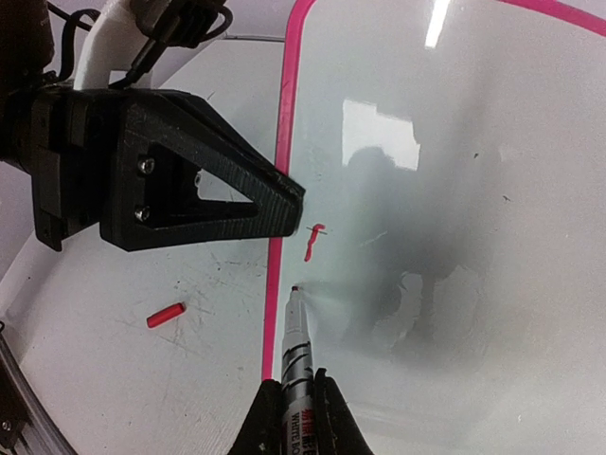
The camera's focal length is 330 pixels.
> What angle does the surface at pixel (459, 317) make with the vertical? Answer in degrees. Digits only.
36
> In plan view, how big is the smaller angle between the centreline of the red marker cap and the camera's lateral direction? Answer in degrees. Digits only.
29
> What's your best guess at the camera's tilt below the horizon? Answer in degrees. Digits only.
57
